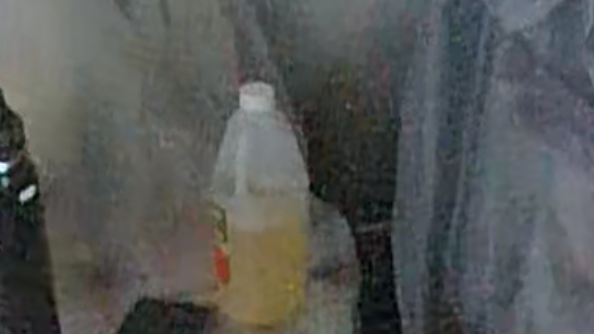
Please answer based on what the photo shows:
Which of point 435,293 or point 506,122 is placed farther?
point 435,293

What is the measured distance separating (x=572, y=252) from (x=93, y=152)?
0.629 m

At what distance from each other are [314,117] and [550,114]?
1.365 feet

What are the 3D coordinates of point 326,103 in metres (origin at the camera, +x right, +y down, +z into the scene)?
(0.030, -0.063, 1.156)

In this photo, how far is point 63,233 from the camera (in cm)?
129.1

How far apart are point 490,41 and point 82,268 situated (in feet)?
1.913

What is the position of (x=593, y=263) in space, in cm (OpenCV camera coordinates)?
(19.4, 6.3, 75.1)

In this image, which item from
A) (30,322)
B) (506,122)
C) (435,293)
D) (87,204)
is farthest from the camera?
(87,204)

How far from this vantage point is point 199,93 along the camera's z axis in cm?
116.6

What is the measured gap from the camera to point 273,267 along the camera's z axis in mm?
1149

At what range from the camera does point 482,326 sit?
94.5 cm

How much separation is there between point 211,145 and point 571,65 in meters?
0.482

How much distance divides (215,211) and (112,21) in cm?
21.8

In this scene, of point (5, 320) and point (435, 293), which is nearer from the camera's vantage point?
point (435, 293)

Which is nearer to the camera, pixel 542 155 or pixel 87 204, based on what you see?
pixel 542 155

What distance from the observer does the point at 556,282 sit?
2.717 ft

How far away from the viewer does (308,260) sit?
113.9cm

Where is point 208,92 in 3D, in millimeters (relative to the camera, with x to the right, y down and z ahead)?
(-85, -73, 1156)

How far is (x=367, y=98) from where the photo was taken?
1.064 meters

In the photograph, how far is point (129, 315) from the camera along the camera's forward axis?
1266mm

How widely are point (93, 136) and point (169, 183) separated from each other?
10.4 cm

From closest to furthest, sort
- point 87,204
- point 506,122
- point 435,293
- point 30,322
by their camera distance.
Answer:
point 506,122
point 435,293
point 30,322
point 87,204

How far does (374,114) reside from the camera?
109.2cm
